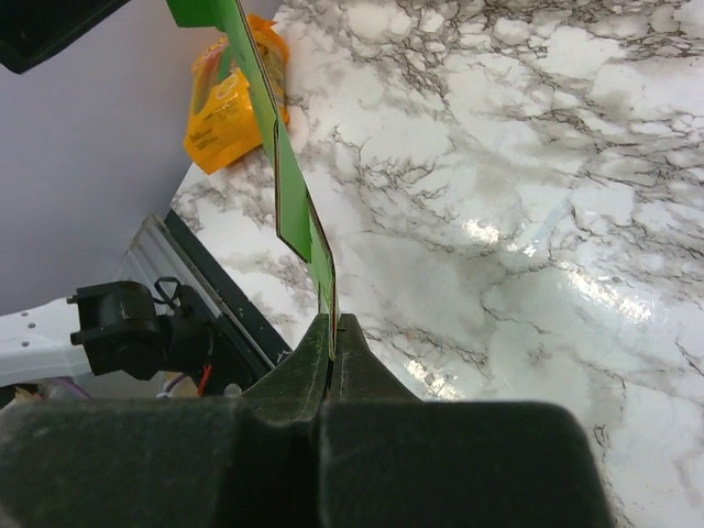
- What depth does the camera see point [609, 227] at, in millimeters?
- Roughly 299 mm from the viewpoint.
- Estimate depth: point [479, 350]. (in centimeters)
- Roughly 33.2 cm from the viewpoint.
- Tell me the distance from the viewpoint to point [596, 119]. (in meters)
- That's 0.322 m.
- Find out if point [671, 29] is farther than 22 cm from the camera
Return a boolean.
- True
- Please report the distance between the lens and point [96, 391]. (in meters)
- Its depth is about 0.652 m.
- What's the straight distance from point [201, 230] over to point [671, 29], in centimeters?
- ~54.1 cm
